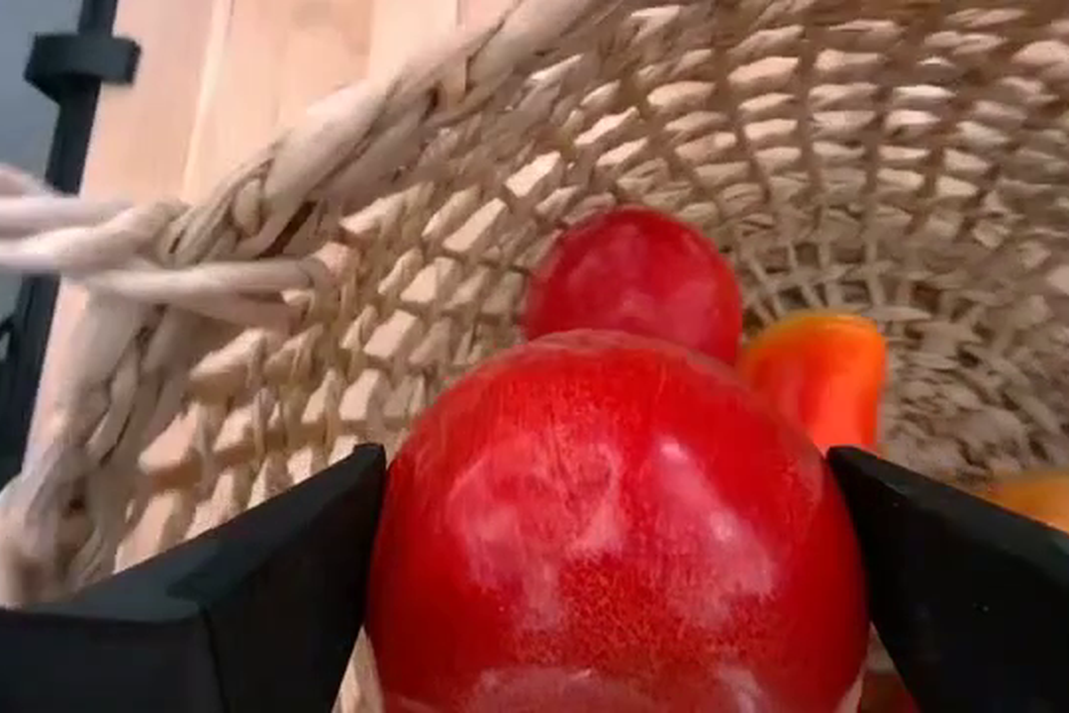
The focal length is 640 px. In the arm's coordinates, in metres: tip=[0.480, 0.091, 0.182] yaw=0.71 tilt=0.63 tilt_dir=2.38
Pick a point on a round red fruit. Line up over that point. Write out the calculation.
Round red fruit: pixel (616, 519)
Where the gripper would land: (617, 469)
Offset right in the picture ≈ -0.001 m
Offset up in the picture ≈ -0.010 m
Picture right, in the arm's axes = (cos(yaw), sin(yaw)) = (cos(0.71), sin(0.71)) = (0.758, 0.652)
Picture up, in the arm's axes = (-sin(yaw), cos(yaw)) = (-0.652, 0.758)
Move = offset right × picture right + offset up × picture up = -0.001 × (0.758, 0.652) + (-0.010) × (-0.652, 0.758) = (0.006, -0.008) m
Target = tip + move = (0.480, 0.091) + (0.006, -0.008) = (0.486, 0.083) m
Length of the move = √(0.006² + (-0.008)²) = 0.010 m
Lined up before the move (within 0.02 m)? 0.010 < 0.02, so yes
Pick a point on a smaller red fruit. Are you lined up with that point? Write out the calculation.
Smaller red fruit: pixel (632, 278)
Where the gripper would land: (617, 469)
Offset right in the picture ≈ 0.009 m
Offset up in the picture ≈ 0.073 m
Picture right, in the arm's axes = (cos(yaw), sin(yaw)) = (cos(0.71), sin(0.71)) = (0.758, 0.652)
Picture up, in the arm's axes = (-sin(yaw), cos(yaw)) = (-0.652, 0.758)
Move = offset right × picture right + offset up × picture up = 0.009 × (0.758, 0.652) + 0.073 × (-0.652, 0.758) = (-0.041, 0.061) m
Target = tip + move = (0.480, 0.091) + (-0.041, 0.061) = (0.439, 0.152) m
Length of the move = √((-0.041)² + 0.061²) = 0.073 m
Lined up (within 0.02 m)? 0.073 ≥ 0.02, so no
